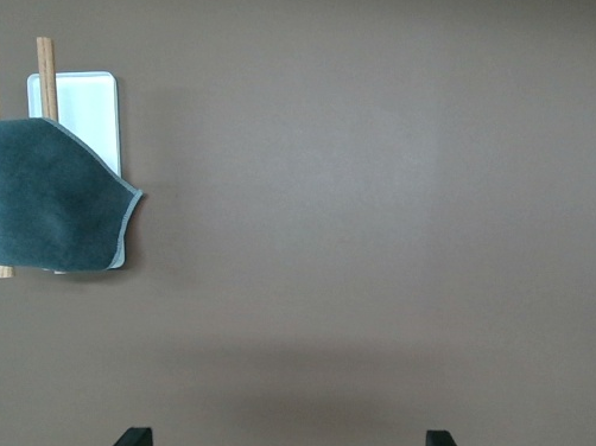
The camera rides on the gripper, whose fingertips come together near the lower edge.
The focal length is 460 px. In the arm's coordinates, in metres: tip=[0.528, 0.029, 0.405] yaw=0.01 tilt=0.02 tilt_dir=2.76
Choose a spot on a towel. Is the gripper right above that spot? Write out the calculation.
Towel: at (51, 209)
Where the gripper would land: (320, 286)
Error right in the image ≈ -0.264 m
Error up in the image ≈ 0.096 m
Image right, in the arm's axes = (cos(yaw), sin(yaw)) = (cos(0.01), sin(0.01)) = (1.000, 0.010)
Image up, in the arm's axes = (-sin(yaw), cos(yaw)) = (-0.010, 1.000)
Move = error right × image right + error up × image up = -0.264 × (1.000, 0.010) + 0.096 × (-0.010, 1.000) = (-0.265, 0.093) m
Goal = tip + move = (0.528, 0.029) + (-0.265, 0.093) = (0.263, 0.122) m
Length of the move = √((-0.265)² + 0.093²) = 0.281 m
Lined up (within 0.02 m)? 0.281 ≥ 0.02, so no
